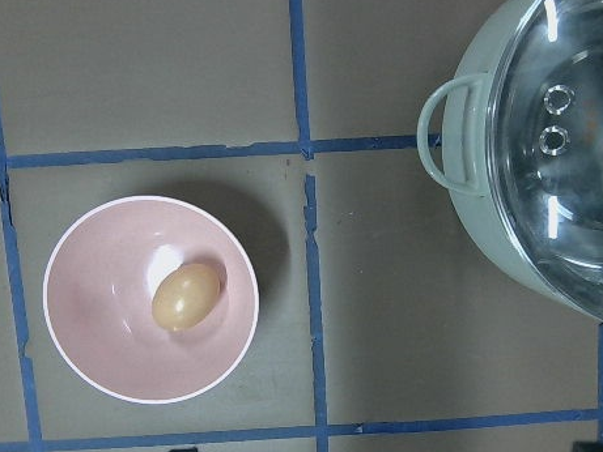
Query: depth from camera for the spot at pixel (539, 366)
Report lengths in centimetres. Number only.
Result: 49
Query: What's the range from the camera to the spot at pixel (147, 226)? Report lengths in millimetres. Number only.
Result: 467
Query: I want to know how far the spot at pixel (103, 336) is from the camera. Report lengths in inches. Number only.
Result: 18
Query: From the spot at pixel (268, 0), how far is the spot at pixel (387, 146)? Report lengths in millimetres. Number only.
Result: 142
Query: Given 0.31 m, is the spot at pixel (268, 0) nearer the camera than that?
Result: No.
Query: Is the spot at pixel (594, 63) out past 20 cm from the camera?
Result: Yes.
